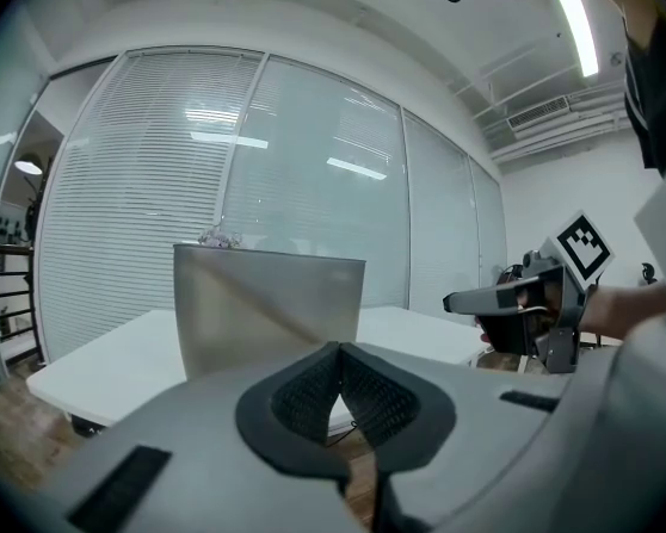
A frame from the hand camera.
Question: Is it the surface at (462, 228) or the surface at (437, 328) that's farther from the camera?
Answer: My answer is the surface at (462, 228).

Question: Going by depth from the camera, is the surface at (475, 137) the nearer one relative to the surface at (257, 132)?
Answer: No.

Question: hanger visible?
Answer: No.

Question: Locate the container with one point.
Answer: (270, 309)

